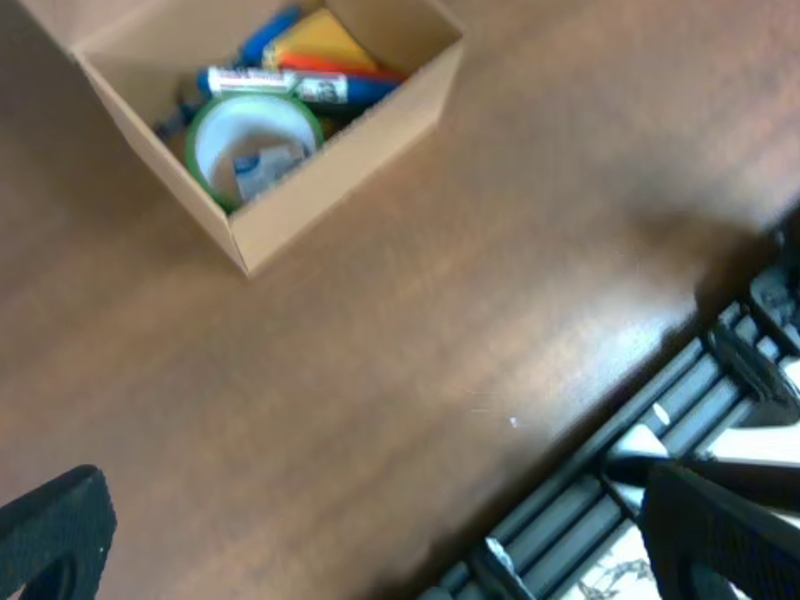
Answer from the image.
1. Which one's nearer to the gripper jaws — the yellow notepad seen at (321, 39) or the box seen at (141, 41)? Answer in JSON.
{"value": "box"}
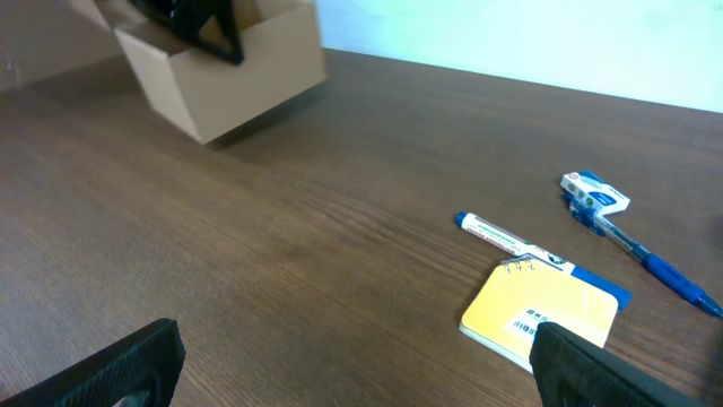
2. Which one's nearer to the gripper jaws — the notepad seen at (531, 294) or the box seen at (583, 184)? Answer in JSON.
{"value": "notepad"}
